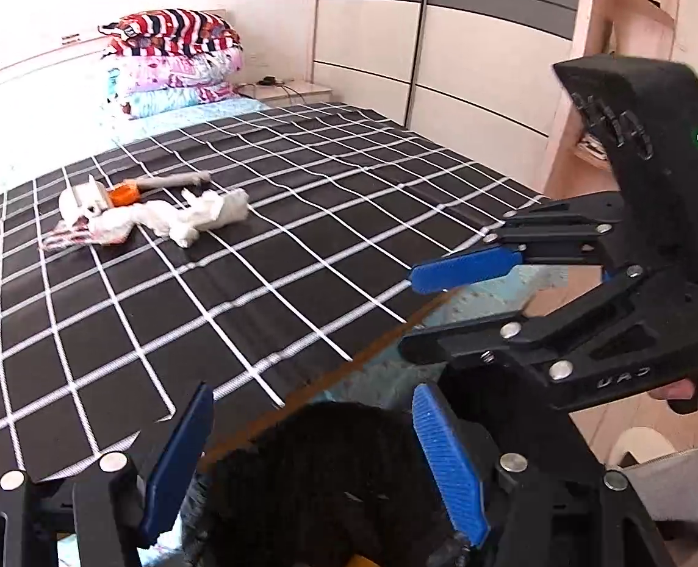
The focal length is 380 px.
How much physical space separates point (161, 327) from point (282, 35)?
2371 mm

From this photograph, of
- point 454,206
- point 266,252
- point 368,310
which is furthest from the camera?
point 454,206

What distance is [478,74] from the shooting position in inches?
60.90

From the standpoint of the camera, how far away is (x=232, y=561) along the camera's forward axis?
0.698 ft

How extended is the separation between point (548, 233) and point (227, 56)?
5.789ft

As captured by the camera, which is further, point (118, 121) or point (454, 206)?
point (118, 121)

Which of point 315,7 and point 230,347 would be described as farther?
point 315,7

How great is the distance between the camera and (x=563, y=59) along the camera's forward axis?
1218 mm

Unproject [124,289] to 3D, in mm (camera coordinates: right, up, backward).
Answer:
(-154, -3, -226)

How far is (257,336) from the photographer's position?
20.9 centimetres

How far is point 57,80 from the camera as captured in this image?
3.974ft

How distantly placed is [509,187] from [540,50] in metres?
1.41

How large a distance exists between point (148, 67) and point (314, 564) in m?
1.71

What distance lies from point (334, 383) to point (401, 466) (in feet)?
0.61

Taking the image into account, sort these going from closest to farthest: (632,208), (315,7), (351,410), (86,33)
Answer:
(632,208), (351,410), (86,33), (315,7)

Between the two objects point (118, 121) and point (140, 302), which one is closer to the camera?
point (140, 302)

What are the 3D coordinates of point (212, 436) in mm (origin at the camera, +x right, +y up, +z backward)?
(-63, -73, -158)

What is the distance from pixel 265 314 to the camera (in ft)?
0.73

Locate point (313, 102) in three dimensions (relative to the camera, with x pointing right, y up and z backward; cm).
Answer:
(-18.5, 105.4, -199.0)

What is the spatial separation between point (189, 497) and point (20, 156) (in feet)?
5.37

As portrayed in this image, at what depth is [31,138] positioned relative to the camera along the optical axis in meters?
1.19

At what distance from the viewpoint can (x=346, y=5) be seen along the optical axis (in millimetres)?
1815

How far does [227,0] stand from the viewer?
158.5 cm
